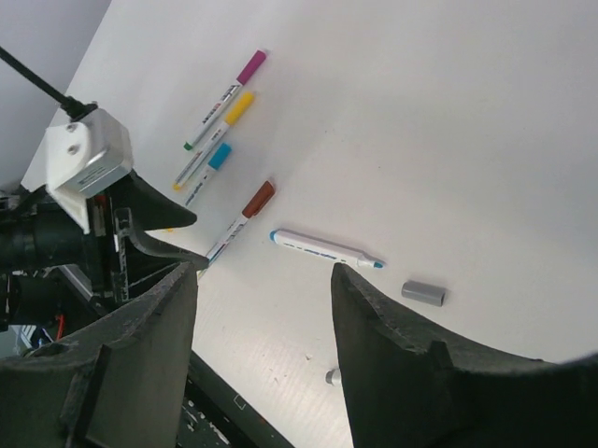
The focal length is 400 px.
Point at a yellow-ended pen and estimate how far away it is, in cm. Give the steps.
Location: (247, 98)
Opposite edges: (175, 188), (251, 93)
Size in the image = sqrt((251 - 175)**2 + (188 - 93)**2) = 122 px
Physical size ~ 14.1 cm
Distance = focal length * physical size / size in the image = 400 * 14.1 / 122 = 46.2 cm
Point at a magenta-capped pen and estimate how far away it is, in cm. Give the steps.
Location: (258, 58)
Opposite edges: (186, 148), (264, 51)
Size in the image = sqrt((264 - 186)**2 + (148 - 51)**2) = 124 px
Physical size ~ 14.2 cm
Distance = focal length * physical size / size in the image = 400 * 14.2 / 124 = 45.8 cm
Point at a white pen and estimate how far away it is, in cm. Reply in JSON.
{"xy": [313, 246], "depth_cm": 37.1}
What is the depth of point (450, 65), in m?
0.345
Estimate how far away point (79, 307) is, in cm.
51.3
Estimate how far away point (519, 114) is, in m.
0.308
